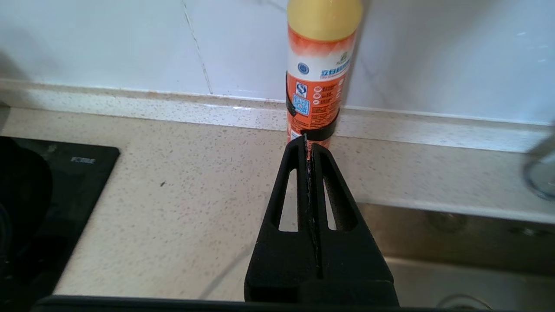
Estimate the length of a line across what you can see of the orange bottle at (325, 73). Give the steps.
Physical size: about 5.1 cm
Edges: (286, 73), (347, 74)
Size in the image = sqrt((347 - 286)^2 + (74 - 73)^2) = 61 px
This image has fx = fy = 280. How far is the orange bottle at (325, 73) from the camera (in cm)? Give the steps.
Distance = focal length * physical size / size in the image = 280 * 5.1 / 61 = 23.4 cm
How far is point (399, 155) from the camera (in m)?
0.366
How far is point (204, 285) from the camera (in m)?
0.284
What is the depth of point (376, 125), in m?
0.366
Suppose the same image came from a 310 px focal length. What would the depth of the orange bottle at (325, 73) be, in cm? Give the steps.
Distance = focal length * physical size / size in the image = 310 * 5.1 / 61 = 25.9 cm
